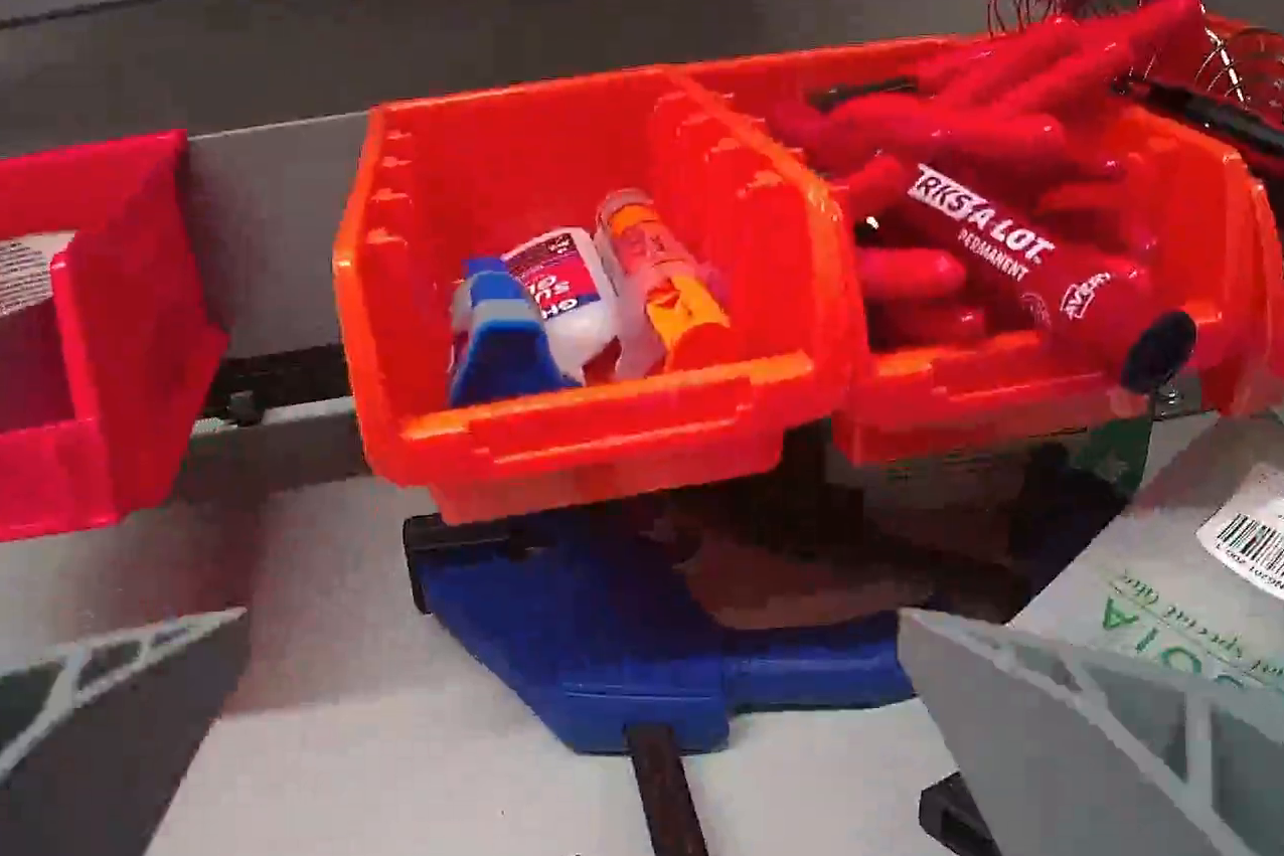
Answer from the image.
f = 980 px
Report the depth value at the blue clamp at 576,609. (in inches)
11.5in
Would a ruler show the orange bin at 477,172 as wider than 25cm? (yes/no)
no
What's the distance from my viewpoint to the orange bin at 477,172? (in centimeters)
33.4cm
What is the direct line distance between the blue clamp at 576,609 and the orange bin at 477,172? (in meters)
0.149m
